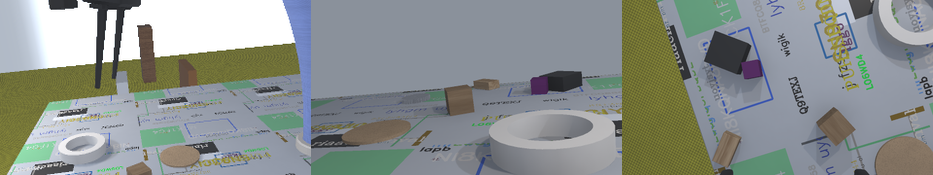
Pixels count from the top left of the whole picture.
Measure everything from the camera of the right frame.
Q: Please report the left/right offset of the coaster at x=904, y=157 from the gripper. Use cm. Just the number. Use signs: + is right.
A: +18.7
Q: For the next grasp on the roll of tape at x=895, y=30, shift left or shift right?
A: right
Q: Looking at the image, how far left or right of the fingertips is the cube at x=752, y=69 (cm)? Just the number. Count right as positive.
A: -4.5
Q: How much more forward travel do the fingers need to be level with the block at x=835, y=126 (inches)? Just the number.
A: 7.1
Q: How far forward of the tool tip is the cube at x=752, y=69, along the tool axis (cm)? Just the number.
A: 21.8
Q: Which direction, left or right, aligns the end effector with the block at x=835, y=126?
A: right
